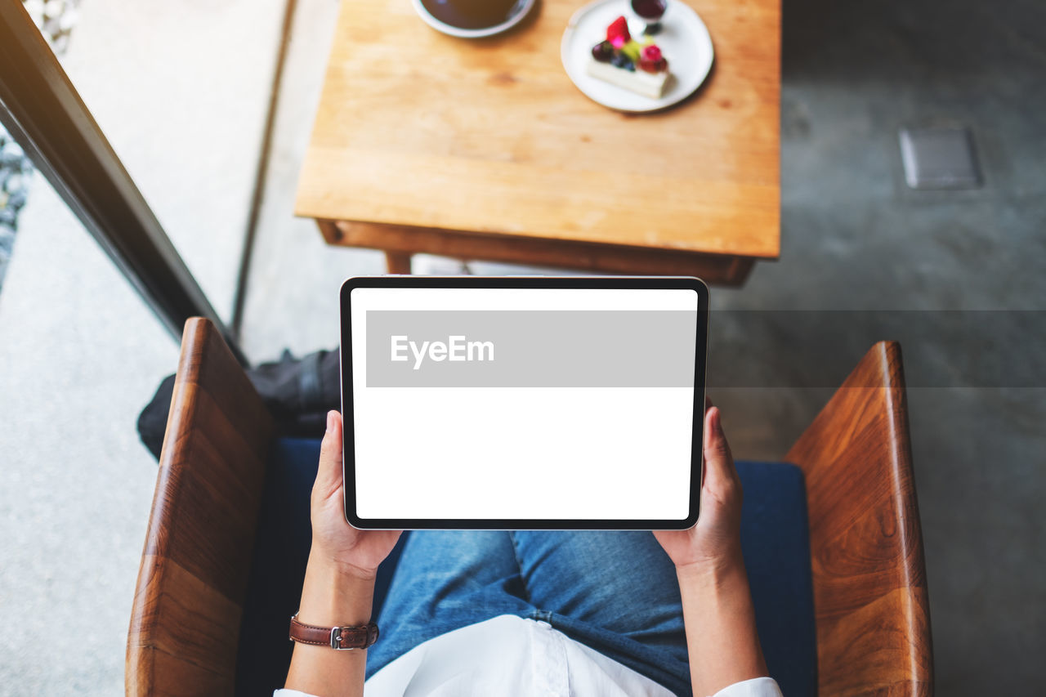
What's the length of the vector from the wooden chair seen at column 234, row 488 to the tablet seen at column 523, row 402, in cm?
approx 25.9 cm
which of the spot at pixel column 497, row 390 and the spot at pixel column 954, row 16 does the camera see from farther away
The spot at pixel column 954, row 16 is more distant.
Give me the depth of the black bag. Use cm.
Estimated at 81.8 cm.
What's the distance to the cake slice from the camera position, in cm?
85.2 cm from the camera.
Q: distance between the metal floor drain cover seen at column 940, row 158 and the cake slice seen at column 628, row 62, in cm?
Looks like 69.2 cm.
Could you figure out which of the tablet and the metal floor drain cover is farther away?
The metal floor drain cover is the more distant one.
